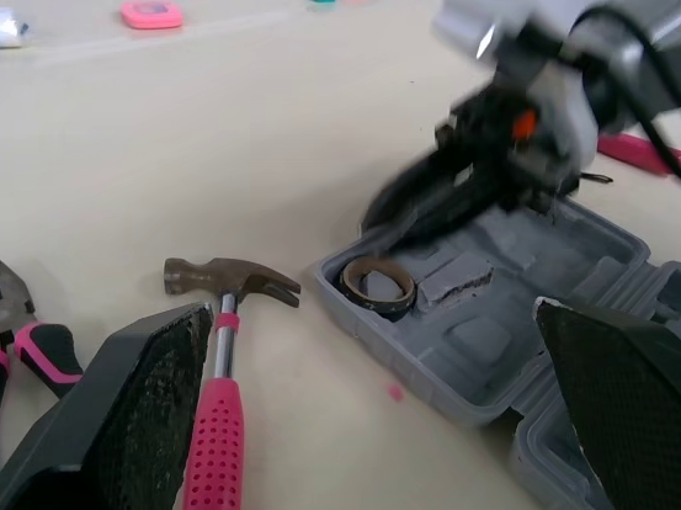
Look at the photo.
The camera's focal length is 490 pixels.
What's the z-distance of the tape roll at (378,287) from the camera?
Roughly 25.8 centimeters from the viewpoint.

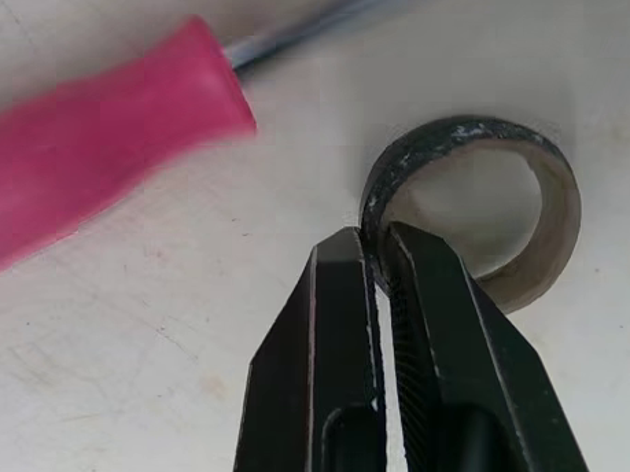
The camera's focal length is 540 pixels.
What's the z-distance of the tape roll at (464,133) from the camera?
Roughly 9.8 centimeters from the viewpoint.

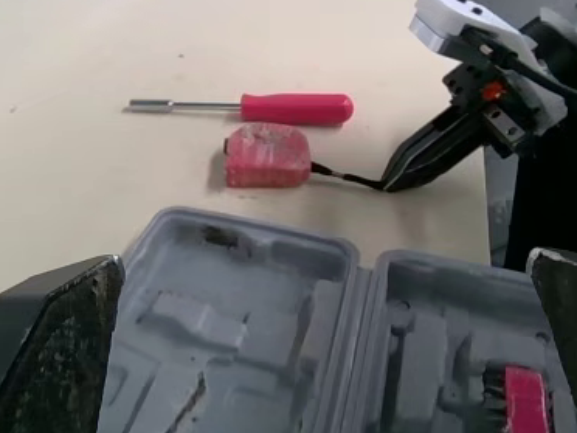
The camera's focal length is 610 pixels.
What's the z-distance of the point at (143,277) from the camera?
Roughly 31.5 centimeters from the viewpoint.

